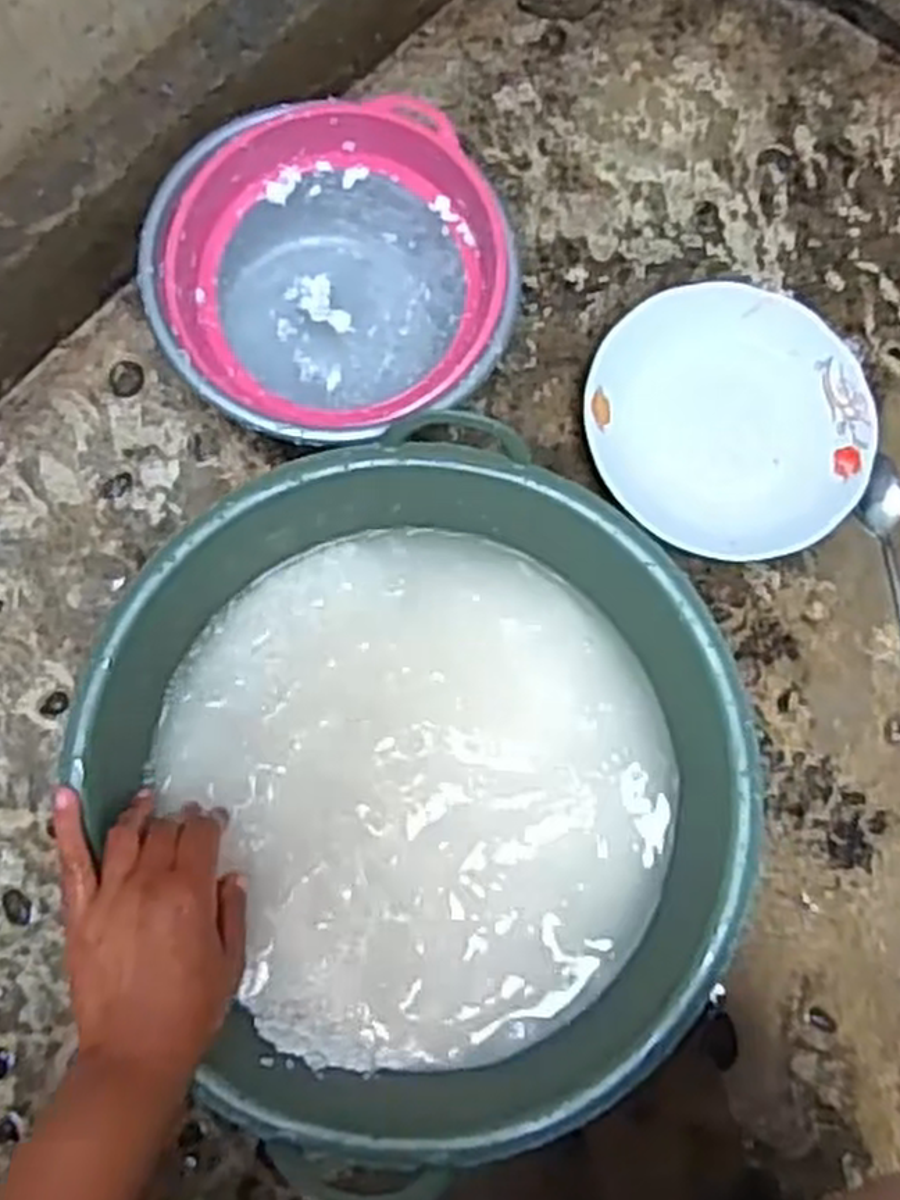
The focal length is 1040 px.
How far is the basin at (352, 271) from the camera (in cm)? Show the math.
Edges: (138, 269), (518, 269)
True size ≈ 25.2 cm
Size in the image = 518 − 138 = 380 px
Depth = focal length × true size / size in the image = 1040 × 25.2 / 380 = 69.0 cm
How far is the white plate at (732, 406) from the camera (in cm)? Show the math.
Edges: (583, 422), (878, 422)
True size ≈ 20.7 cm
Size in the image = 878 − 583 = 295 px
Depth = focal length × true size / size in the image = 1040 × 20.7 / 295 = 73.0 cm
